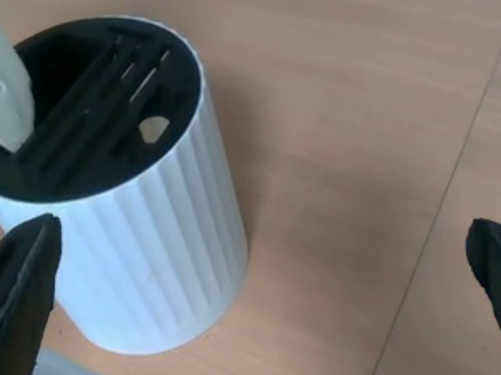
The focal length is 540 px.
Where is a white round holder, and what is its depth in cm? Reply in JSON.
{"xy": [136, 189], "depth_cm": 27.8}
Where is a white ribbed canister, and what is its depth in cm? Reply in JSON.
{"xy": [155, 253], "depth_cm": 32.0}
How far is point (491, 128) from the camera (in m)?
0.52
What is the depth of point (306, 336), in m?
0.43
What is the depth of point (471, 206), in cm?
47.5
